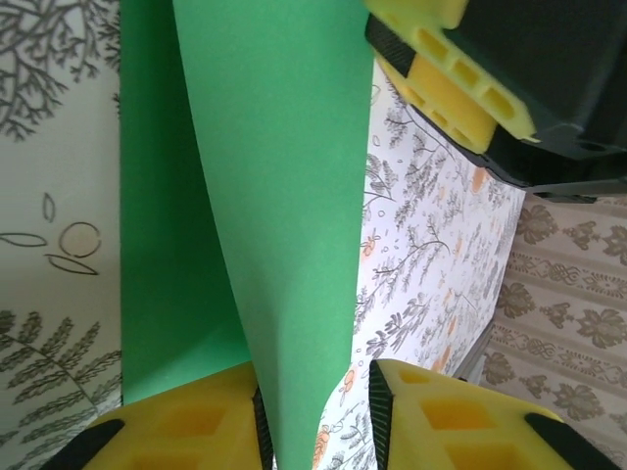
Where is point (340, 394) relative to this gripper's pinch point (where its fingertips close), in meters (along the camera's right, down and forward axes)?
(0.010, 0.048, 0.104)

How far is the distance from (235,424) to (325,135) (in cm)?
10.2

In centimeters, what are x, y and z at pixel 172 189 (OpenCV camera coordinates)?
(-3.3, -1.1, 8.8)

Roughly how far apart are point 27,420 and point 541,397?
791 millimetres

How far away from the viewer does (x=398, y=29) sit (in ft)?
0.348

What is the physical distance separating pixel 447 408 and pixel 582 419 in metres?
0.765

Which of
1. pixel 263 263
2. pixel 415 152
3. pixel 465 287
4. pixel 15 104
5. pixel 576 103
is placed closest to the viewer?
pixel 15 104

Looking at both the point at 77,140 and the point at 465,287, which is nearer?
the point at 77,140

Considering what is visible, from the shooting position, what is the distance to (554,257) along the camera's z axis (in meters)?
0.626

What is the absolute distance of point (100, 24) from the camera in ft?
0.220

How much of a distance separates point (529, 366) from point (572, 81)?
2.384 feet

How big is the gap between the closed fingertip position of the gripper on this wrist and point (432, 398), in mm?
31

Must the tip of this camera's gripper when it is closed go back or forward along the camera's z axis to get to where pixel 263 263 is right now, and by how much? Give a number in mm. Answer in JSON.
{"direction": "forward", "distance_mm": 20}

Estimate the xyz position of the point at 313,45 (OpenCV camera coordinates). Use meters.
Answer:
(-0.001, -0.059, 0.118)

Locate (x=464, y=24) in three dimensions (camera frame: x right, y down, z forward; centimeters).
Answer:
(3.3, -4.7, 8.5)

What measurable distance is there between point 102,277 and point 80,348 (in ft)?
0.051

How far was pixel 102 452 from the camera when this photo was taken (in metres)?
0.055

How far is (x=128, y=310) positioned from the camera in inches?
3.39

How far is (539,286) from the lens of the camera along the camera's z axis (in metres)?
0.645

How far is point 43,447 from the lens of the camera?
78 millimetres

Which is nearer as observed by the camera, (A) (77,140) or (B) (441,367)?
(A) (77,140)

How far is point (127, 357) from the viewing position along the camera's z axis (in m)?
0.089

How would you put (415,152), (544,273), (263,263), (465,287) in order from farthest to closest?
1. (544,273)
2. (465,287)
3. (415,152)
4. (263,263)

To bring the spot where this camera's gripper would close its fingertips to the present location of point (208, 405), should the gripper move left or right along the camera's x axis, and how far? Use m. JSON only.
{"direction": "left", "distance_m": 0.022}

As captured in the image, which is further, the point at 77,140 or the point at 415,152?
the point at 415,152

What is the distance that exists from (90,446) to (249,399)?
2.5 cm

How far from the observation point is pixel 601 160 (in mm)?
102
